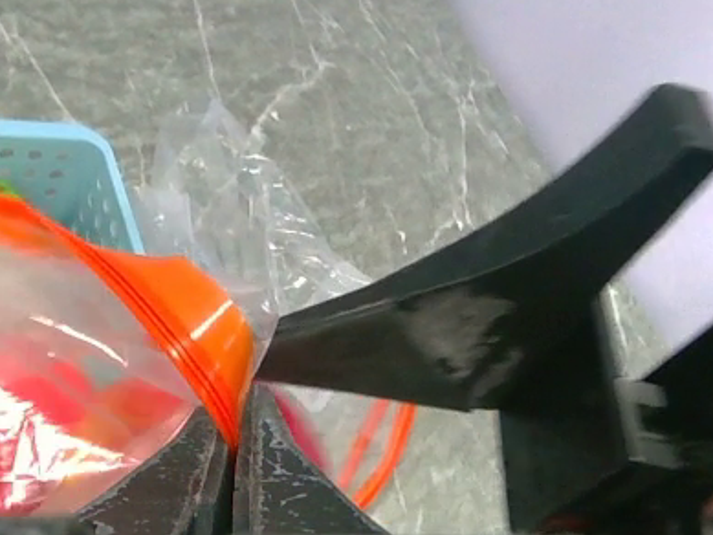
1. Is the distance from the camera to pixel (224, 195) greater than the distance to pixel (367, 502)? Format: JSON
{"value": true}
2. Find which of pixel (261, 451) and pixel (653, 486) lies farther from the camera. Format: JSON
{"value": "pixel (653, 486)"}
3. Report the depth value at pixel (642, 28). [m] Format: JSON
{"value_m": 0.782}
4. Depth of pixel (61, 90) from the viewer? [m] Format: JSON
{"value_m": 0.495}
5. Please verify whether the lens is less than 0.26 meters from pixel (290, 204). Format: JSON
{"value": false}
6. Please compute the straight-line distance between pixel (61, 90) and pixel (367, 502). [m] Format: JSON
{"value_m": 0.352}
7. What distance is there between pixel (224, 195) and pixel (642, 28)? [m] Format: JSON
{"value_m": 0.499}
